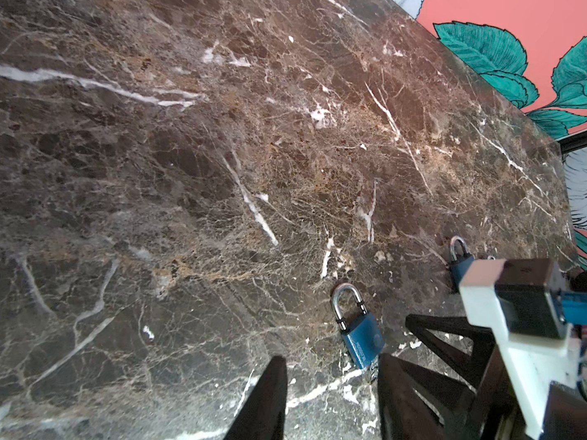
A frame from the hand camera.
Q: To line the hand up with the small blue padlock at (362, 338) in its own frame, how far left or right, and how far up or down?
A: right: 3 centimeters, then down: 13 centimeters
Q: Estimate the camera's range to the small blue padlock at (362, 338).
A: 26 centimeters
